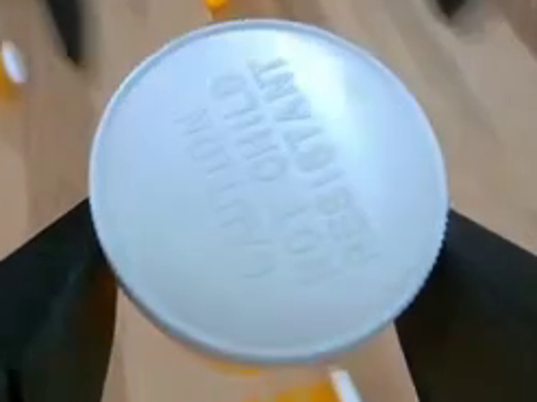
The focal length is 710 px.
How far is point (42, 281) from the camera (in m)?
0.075
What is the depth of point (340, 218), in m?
0.086
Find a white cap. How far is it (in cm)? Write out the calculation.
Position in the image: (270, 187)
Edges: (90, 192), (446, 192)
Span in the image = 446 − 90 = 356 px
Real span ≈ 4.5 cm
Depth = focal length × real span ÷ span in the image = 710 × 4.5 ÷ 356 = 9.0 cm
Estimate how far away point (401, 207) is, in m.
0.087
